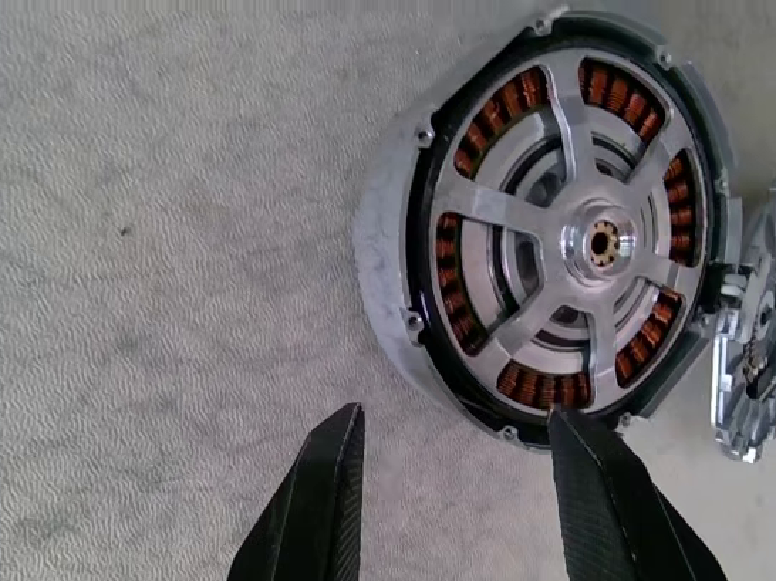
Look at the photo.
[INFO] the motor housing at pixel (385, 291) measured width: 10 centimeters
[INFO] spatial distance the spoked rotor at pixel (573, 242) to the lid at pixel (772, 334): 10 centimeters
